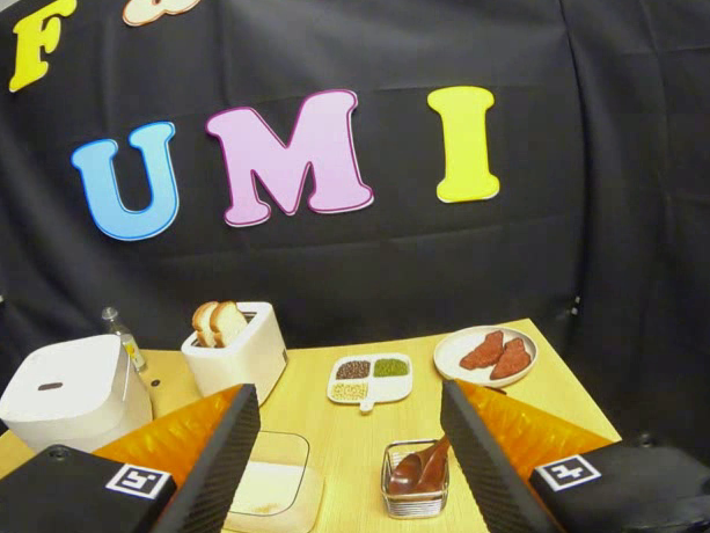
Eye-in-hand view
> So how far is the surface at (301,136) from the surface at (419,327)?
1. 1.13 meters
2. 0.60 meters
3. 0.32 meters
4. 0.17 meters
2.
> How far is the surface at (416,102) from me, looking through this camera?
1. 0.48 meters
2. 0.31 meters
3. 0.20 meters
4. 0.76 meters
4.
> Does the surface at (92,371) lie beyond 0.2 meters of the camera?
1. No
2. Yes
2.
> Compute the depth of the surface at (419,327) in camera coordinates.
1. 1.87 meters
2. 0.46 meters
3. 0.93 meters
3.
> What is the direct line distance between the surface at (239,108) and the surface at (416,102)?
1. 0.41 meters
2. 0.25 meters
1.
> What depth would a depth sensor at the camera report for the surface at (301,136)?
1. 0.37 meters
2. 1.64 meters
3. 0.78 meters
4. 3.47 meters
3.
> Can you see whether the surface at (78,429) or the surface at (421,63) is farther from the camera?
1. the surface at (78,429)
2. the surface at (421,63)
2.
